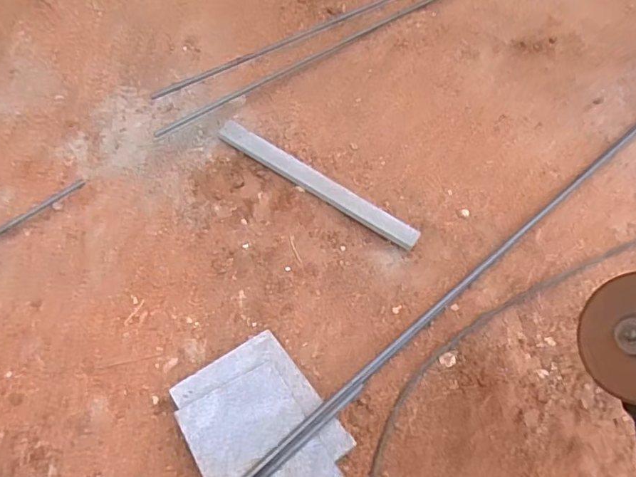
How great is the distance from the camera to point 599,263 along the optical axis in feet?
2.328

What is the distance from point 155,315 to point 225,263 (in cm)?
10.2

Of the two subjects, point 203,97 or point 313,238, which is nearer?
point 313,238

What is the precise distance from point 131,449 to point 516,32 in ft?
2.839

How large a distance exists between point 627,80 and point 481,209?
0.410m

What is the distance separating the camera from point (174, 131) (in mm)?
695

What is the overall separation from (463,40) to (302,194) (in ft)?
1.386

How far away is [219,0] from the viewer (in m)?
0.858

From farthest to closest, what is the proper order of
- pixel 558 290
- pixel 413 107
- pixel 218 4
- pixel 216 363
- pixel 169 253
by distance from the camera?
1. pixel 218 4
2. pixel 413 107
3. pixel 558 290
4. pixel 169 253
5. pixel 216 363

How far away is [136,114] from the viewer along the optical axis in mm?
726

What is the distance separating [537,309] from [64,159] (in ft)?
2.117

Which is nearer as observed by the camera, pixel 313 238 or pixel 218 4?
pixel 313 238

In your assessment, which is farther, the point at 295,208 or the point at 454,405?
the point at 295,208

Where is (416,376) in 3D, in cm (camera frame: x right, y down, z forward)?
(10.8, 15.3, 58.1)

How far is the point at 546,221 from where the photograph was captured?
2.353 ft

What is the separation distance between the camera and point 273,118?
2.401 feet

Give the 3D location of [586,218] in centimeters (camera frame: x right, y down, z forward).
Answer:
(36.4, -2.7, 73.2)

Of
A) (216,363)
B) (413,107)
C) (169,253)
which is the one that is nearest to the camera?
(216,363)

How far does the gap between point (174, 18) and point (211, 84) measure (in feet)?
0.554

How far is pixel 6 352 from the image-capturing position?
527 mm

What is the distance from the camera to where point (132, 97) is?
740 mm

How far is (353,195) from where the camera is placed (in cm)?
66.3

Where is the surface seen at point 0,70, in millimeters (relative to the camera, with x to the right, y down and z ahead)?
(-469, -248, 728)
